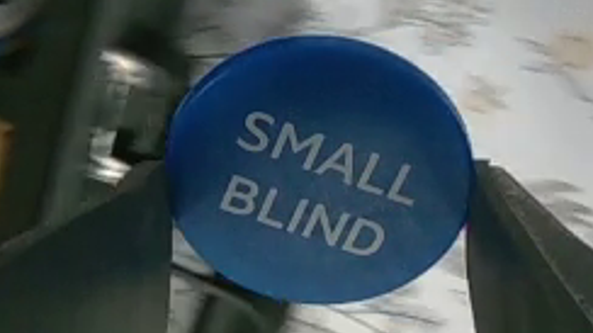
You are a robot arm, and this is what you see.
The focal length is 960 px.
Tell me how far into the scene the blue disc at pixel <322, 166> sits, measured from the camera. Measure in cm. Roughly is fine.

Roughly 14 centimetres.

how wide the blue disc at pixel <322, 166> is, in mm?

Roughly 45 millimetres.

